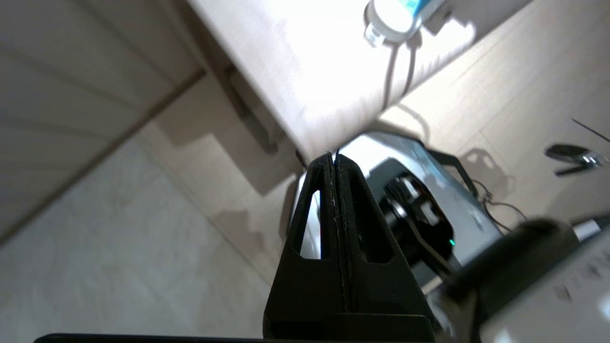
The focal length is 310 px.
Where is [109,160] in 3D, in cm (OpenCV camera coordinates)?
(-57.9, -4.6, 93.2)

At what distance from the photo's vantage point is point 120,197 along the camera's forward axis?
95.0 centimetres

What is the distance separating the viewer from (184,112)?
967 millimetres

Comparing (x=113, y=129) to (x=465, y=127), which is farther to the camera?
(x=465, y=127)

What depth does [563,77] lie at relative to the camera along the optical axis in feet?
3.51

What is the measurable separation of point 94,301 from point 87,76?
0.74 metres

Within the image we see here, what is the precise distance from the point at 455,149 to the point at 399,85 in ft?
2.55

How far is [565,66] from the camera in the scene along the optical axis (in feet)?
3.50

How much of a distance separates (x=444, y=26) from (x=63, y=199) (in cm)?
106.0

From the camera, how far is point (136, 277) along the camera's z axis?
3.231 ft

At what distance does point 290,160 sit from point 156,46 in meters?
0.54

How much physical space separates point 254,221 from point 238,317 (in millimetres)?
358

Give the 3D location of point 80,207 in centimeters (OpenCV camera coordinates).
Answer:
(-66.7, 9.5, 93.2)

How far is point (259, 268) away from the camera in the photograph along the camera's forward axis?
110.2cm

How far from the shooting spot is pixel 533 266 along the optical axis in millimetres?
276

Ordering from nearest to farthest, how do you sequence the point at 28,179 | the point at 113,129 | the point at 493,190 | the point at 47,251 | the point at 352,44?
the point at 352,44 < the point at 28,179 < the point at 113,129 < the point at 47,251 < the point at 493,190

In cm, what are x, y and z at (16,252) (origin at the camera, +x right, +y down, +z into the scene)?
(-84.0, 22.4, 91.6)

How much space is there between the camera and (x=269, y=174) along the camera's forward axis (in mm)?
1051

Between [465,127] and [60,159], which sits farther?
[465,127]

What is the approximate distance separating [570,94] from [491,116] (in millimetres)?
337

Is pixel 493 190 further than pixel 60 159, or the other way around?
pixel 493 190

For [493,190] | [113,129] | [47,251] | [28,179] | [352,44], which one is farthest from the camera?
[493,190]

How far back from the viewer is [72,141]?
2.300 ft
